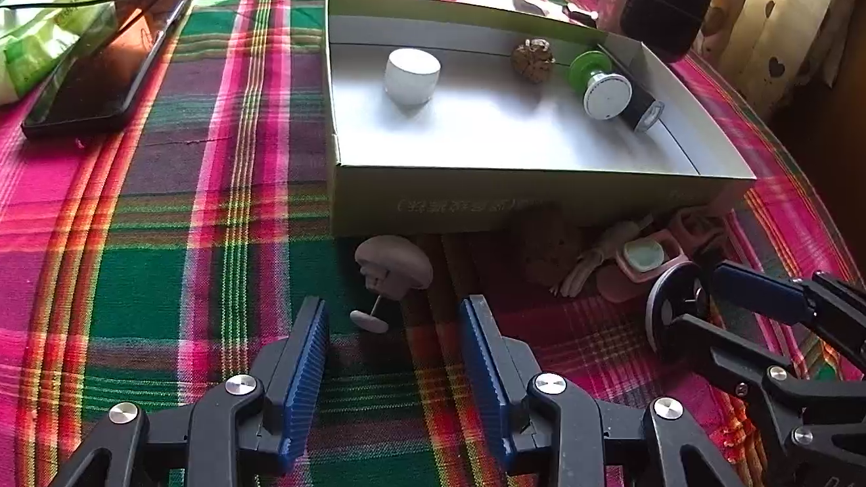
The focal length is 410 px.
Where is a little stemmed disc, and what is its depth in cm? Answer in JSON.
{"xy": [371, 319], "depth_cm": 11.9}
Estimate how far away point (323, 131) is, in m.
0.181
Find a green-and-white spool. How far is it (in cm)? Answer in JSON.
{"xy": [598, 83], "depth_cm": 20.5}
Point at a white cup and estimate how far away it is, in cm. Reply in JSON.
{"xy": [412, 76], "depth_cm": 18.9}
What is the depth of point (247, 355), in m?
0.114
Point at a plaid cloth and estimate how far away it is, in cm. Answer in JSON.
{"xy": [131, 270], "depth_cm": 12.4}
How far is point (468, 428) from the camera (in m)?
0.109
